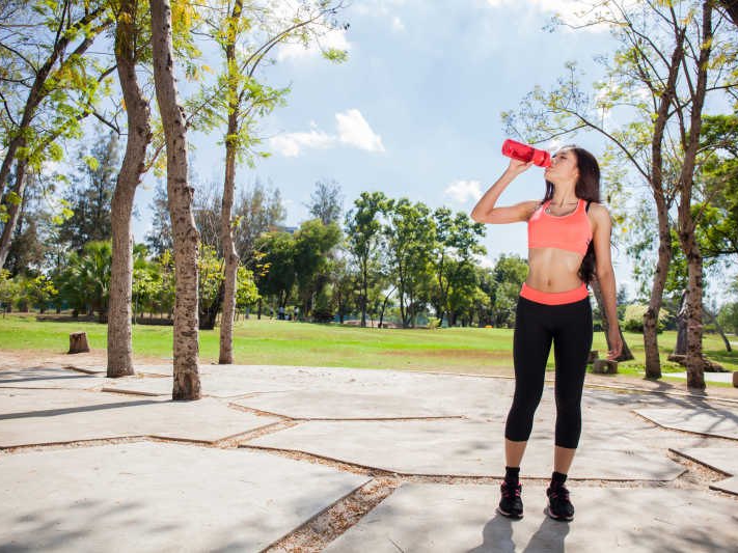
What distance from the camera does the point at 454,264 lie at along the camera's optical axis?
154 feet

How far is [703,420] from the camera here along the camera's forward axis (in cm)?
454

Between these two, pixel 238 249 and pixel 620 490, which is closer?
pixel 620 490

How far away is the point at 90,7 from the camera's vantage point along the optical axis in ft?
31.2

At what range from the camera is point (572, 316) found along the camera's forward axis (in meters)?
2.25

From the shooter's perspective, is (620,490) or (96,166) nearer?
(620,490)

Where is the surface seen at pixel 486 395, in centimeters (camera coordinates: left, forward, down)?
(-153, 593, 156)

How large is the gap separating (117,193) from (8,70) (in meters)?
6.95

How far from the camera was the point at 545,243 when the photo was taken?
241 cm

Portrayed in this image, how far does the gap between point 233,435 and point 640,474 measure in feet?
8.46

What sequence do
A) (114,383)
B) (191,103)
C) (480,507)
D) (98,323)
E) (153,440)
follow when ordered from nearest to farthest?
(480,507) → (153,440) → (114,383) → (191,103) → (98,323)

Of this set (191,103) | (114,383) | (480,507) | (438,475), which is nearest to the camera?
(480,507)

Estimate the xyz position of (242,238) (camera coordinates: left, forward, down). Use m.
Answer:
(7.93, 28.75, -2.41)

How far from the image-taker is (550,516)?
2023 millimetres

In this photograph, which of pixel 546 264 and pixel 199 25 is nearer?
pixel 546 264

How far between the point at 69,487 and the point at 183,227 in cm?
333

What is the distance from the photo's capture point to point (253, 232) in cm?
3237

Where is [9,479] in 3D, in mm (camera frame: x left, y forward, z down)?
(1696, 2186, 962)

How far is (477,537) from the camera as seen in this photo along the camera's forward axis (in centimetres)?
177

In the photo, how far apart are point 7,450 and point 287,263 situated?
1611 inches

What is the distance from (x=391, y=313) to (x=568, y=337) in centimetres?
6931

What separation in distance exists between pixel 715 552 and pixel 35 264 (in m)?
45.2

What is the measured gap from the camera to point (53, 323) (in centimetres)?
2083
